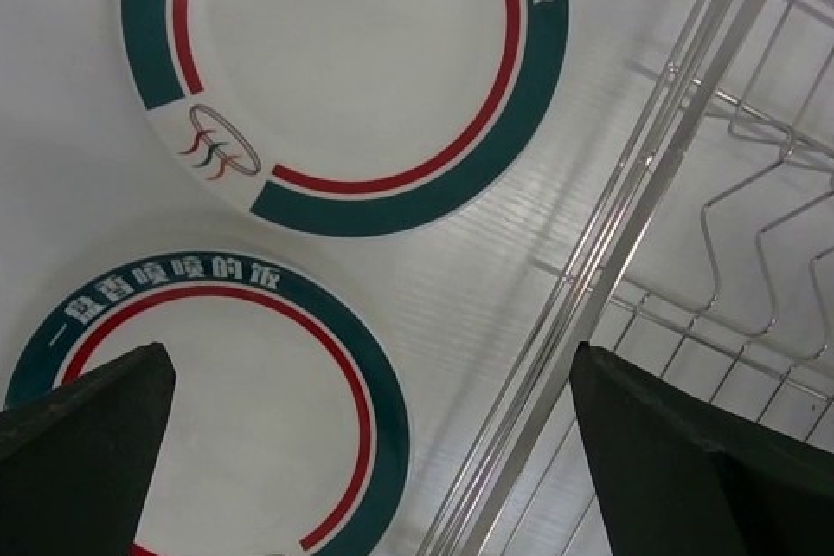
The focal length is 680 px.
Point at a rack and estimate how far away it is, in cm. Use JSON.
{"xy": [779, 170], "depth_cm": 34.8}
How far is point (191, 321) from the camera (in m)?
0.335
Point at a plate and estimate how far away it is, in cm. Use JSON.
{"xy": [345, 26], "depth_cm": 31.4}
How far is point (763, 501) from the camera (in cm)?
7.2
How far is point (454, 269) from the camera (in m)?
0.345
